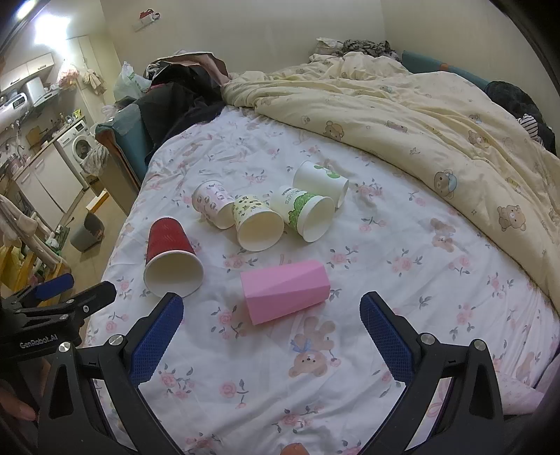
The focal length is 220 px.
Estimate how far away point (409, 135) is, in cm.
35.0
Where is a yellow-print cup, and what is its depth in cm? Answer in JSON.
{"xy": [257, 226], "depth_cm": 29.9}
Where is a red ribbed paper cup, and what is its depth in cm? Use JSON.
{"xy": [170, 252], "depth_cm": 24.8}
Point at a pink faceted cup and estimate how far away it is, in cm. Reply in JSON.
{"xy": [285, 291], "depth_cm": 22.1}
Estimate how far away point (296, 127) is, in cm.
56.6
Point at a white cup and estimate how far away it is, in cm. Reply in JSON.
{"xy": [322, 180], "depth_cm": 32.8}
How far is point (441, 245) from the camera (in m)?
0.254
